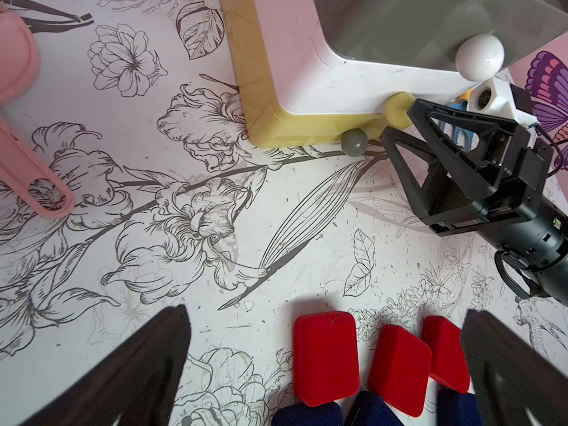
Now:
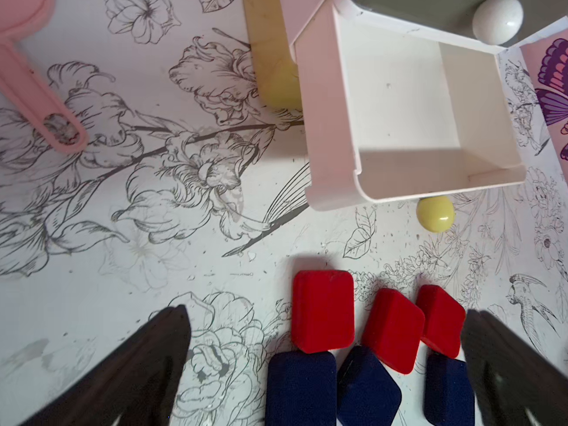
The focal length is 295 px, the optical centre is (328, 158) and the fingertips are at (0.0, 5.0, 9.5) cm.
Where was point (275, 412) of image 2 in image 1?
out of view
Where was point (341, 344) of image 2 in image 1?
[347, 392]
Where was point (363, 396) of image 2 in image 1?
out of view
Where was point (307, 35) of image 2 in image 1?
[292, 81]
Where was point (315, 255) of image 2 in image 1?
[314, 297]
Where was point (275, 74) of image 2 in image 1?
[264, 115]
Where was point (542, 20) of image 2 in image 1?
[523, 52]
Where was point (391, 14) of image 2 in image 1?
[373, 60]
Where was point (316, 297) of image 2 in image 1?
[317, 342]
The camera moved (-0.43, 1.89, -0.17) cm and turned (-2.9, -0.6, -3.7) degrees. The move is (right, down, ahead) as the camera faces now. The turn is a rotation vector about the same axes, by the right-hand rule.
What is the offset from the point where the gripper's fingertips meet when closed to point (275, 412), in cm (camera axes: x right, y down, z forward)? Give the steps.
Match in image 1: out of view, so can't triangulate
Estimated depth: about 21.8 cm
Right of the camera: about -3.9 cm
Down from the camera: about 17.6 cm
From the fingertips = (right, down, depth) - fingertips = (-3.9, 17.6, 21.8) - (0.0, 5.0, 9.5) = (-3.9, 12.6, 12.3) cm
Would closing now pinch that exact spot? no
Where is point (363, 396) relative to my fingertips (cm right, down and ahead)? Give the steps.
Match in image 1: out of view, so can't triangulate
Estimated depth: about 24.8 cm
Right of the camera: about 3.0 cm
Down from the camera: about 18.8 cm
From the fingertips = (right, down, depth) - fingertips = (3.0, 18.8, 24.8) - (0.0, 5.0, 9.5) = (3.0, 13.8, 15.3) cm
Would closing now pinch that exact spot? no
